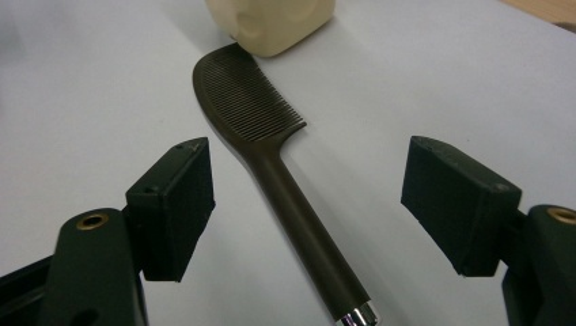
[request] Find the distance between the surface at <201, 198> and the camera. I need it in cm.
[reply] The scene depth at the surface at <201, 198> is 9.2 centimetres.
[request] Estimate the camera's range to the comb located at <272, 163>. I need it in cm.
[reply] By my estimate, the comb located at <272, 163> is 17.2 centimetres from the camera.
